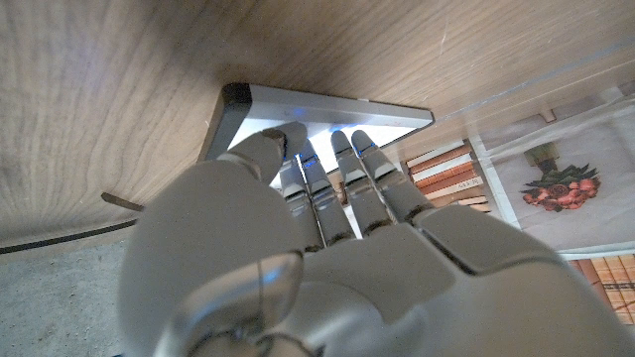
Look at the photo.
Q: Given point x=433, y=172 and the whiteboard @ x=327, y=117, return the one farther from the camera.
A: Checking point x=433, y=172 against the whiteboard @ x=327, y=117, the farther from the camera turns out to be point x=433, y=172.
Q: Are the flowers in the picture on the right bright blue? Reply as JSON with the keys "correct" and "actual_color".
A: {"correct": false, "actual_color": "pinkish red"}
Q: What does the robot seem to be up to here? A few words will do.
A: Reaching for a framed white panel
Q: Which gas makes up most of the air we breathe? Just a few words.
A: Nitrogen, about 78 percent
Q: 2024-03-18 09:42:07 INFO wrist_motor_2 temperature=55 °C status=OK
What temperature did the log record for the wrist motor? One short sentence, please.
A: The wrist motor's temperature was 55 °C.
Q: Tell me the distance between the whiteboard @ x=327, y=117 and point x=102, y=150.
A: The whiteboard @ x=327, y=117 and point x=102, y=150 sit about 149 mm from each other.
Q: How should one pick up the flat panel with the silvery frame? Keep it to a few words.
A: Grip it gently by the frame
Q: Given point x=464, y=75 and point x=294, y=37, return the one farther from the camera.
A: Of point x=464, y=75 and point x=294, y=37, the camera is farther from point x=464, y=75.
